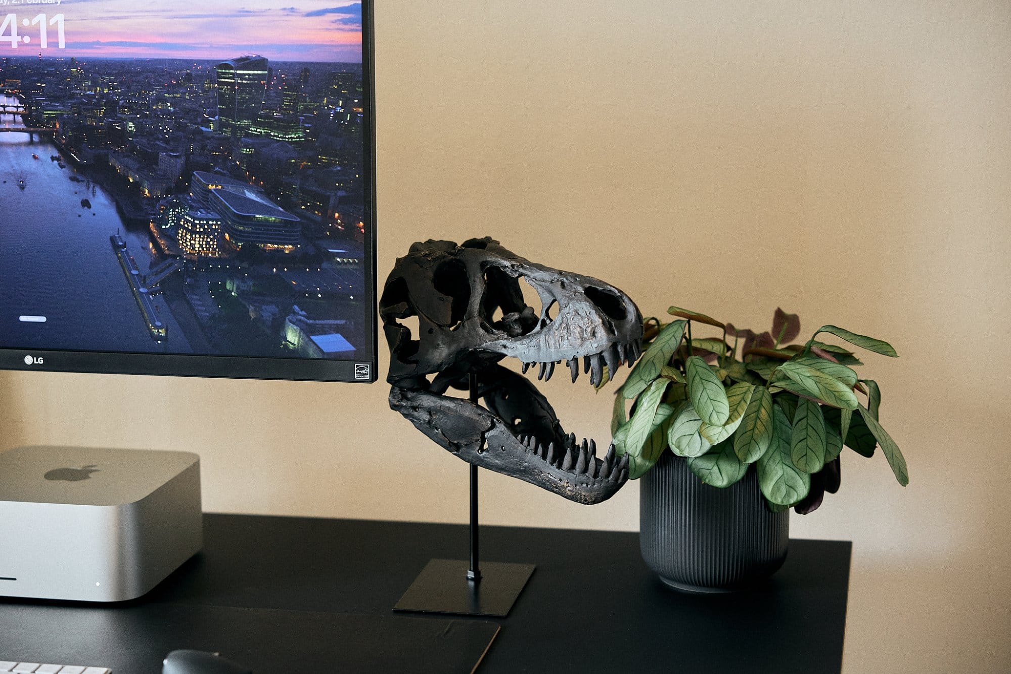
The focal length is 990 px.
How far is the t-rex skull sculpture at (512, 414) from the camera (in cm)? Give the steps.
Edge pixels: (496, 240), (496, 472)
Physical size ≈ 23.2 cm
Size in the image = 472 - 240 = 232 px
Distance from the camera = focal length * physical size / size in the image = 990 * 23.2 / 232 = 99.0 cm
